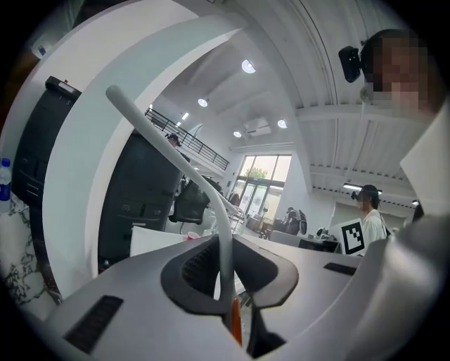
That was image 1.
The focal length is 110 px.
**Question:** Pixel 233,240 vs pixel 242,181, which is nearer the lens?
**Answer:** pixel 233,240

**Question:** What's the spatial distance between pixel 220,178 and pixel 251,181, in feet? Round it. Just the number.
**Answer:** 7

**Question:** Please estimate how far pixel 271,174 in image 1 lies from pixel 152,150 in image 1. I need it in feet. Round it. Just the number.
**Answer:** 18

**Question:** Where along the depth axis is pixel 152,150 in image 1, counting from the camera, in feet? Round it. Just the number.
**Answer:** 2

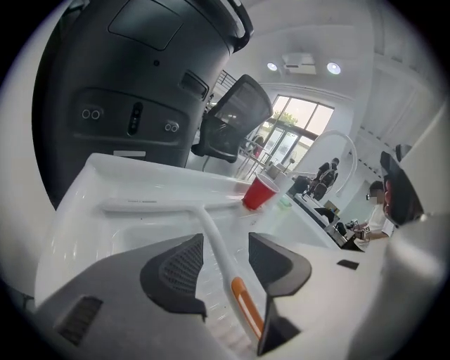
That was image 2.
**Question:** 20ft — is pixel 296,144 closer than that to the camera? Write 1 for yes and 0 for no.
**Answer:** 1

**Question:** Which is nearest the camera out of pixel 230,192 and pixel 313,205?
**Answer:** pixel 230,192

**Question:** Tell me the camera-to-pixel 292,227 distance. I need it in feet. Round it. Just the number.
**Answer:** 1

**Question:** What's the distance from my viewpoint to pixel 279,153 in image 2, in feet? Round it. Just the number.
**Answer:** 15

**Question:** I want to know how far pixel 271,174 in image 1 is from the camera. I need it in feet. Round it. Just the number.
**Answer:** 17

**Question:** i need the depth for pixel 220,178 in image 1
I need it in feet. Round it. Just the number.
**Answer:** 23

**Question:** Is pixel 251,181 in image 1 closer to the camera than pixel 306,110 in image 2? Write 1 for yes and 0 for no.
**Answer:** 0

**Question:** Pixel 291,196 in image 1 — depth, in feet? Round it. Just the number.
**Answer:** 14

